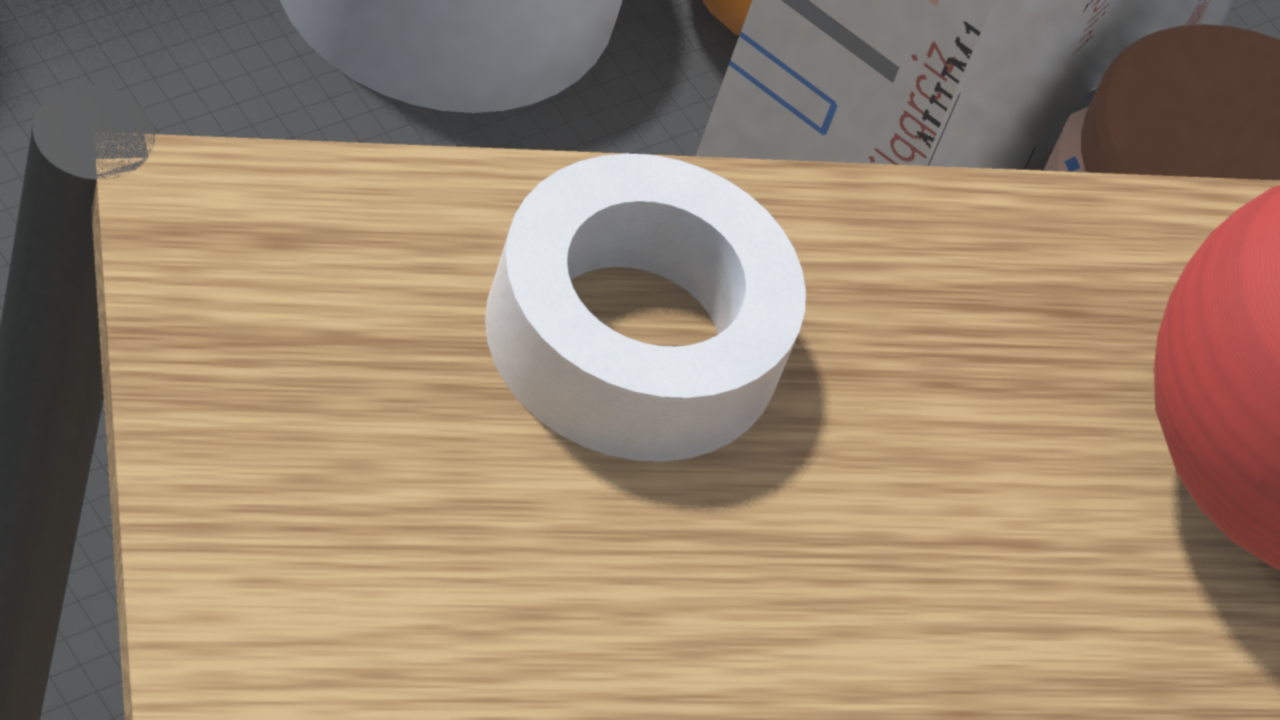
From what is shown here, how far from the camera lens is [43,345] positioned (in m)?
0.743

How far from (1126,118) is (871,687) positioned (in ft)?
0.946

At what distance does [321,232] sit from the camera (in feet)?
2.324

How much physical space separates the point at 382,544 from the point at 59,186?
0.093 meters

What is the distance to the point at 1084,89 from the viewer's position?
989 millimetres

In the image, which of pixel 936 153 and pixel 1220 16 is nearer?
pixel 936 153

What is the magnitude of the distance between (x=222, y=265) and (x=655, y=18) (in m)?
0.426

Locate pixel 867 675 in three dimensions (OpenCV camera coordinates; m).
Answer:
(0.039, 0.053, 0.677)

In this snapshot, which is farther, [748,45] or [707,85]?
[707,85]

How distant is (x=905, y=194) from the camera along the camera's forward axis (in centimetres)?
74.5

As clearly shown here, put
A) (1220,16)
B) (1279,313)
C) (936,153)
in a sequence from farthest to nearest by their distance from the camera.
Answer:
(1220,16)
(936,153)
(1279,313)

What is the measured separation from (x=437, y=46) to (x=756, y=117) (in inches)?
6.07

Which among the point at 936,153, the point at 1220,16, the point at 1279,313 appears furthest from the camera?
the point at 1220,16

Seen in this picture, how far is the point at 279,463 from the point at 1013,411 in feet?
0.444

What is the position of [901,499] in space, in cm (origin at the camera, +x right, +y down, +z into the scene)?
(4.6, 2.4, 70.1)

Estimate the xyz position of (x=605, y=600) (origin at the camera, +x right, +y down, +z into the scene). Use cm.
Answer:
(-0.6, 4.1, 67.4)

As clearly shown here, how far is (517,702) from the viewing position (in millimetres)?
658

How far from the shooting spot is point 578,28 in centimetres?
106.5

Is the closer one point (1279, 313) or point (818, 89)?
point (1279, 313)

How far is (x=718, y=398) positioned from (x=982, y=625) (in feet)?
0.198

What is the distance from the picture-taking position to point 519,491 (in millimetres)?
684

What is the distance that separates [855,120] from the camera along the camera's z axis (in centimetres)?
90.3

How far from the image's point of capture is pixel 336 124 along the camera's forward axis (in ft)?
3.482
